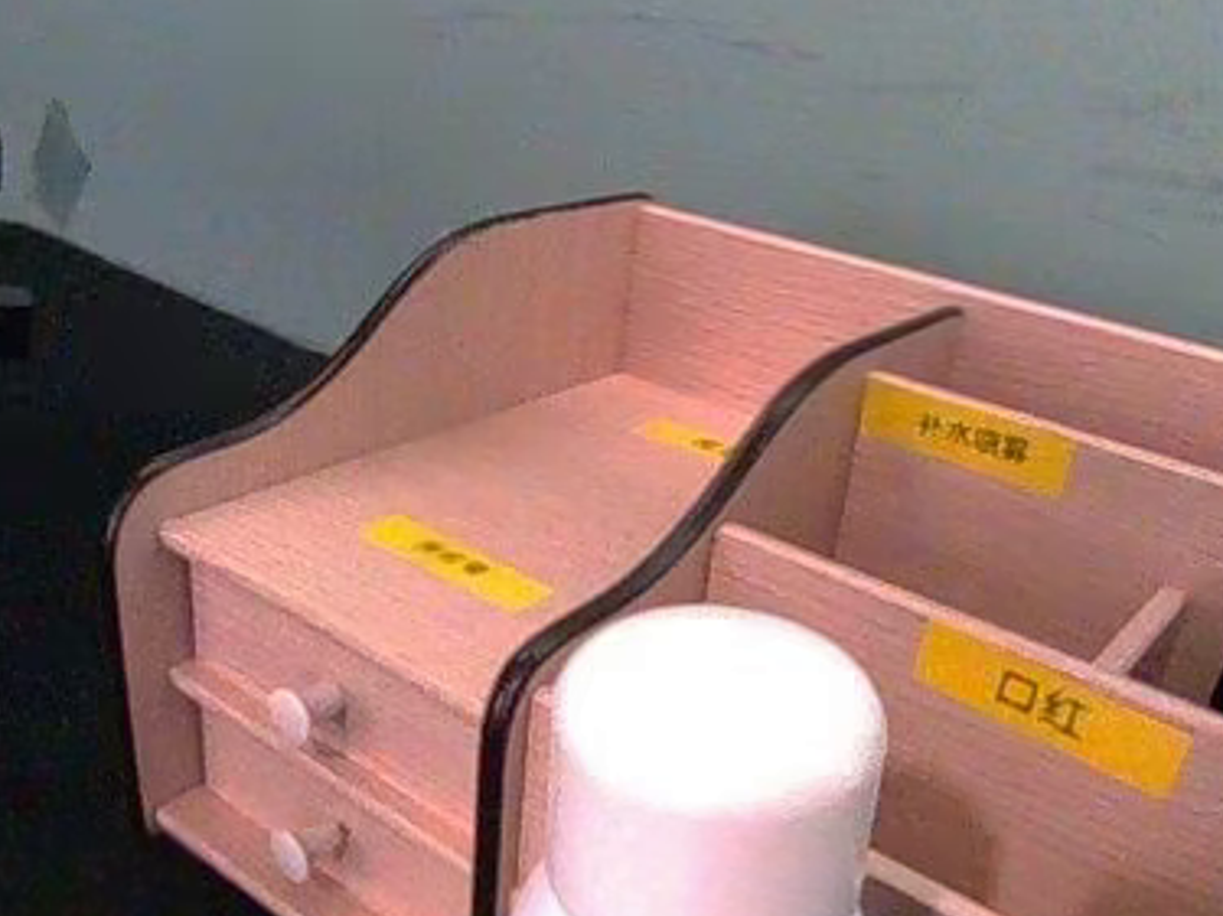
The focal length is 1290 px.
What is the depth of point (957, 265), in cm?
41.8
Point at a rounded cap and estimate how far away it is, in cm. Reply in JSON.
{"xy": [719, 731], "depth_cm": 11.9}
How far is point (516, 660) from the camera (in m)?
0.231
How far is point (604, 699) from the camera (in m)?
0.123
